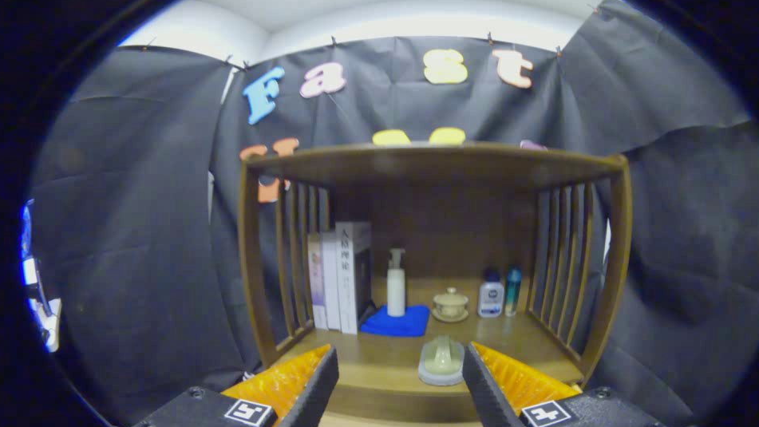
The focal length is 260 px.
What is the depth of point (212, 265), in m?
0.951
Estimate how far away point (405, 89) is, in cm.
88.8
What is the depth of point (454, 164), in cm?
34.4
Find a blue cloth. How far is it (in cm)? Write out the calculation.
Pixel: (384, 325)
Edge pixels: (365, 320), (427, 320)
Span in the image = 427 − 365 = 62 px
True span ≈ 14.0 cm
Depth = focal length × true span / span in the image = 260 × 14.0 / 62 = 58.7 cm
